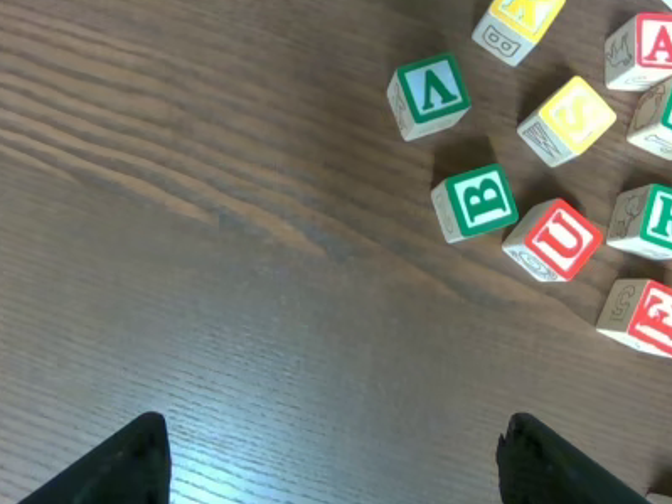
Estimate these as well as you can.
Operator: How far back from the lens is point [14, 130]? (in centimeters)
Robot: 28.3 centimeters
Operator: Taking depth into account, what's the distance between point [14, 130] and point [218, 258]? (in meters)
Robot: 0.127 meters
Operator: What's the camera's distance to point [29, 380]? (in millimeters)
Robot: 275 millimeters
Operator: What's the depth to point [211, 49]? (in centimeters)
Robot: 29.3 centimeters
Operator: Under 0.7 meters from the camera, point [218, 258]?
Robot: Yes
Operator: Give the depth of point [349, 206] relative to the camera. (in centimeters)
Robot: 29.1 centimeters
